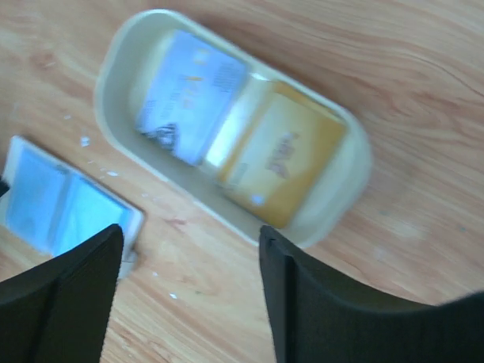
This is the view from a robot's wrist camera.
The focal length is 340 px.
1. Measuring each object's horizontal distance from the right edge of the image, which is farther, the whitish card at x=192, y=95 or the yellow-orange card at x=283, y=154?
The whitish card
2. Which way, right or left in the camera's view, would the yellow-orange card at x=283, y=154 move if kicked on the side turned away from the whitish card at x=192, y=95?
Left
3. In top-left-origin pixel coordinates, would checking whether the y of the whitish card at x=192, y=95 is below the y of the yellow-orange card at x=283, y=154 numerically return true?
Yes
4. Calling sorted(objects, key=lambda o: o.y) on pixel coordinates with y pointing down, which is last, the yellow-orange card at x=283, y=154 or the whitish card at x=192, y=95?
The yellow-orange card
